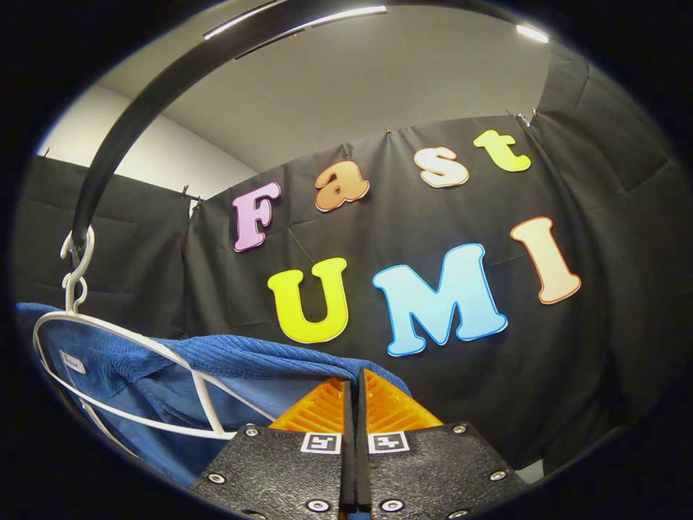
### Can you tell how far pixel (475,326) is from the camera? Roughly is fine.
about 537 mm

### What's the distance from my viewpoint to pixel (491,321)? Roughly is fine.
about 522 mm

### distance camera pixel (465,230)
Roughly is fine.
about 643 mm

### Let me know the depth of pixel (476,220). Roughly is fine.
about 639 mm

### Is it the case that pixel (267,334) lies farther from the camera than pixel (445,356)? True or false?
true

### How far away from the viewer does pixel (519,411) sit? Roughly is fine.
about 366 mm

### Estimate how far pixel (491,321) lies from pixel (445,356) in the physical scene. Roughly is fine.
about 168 mm

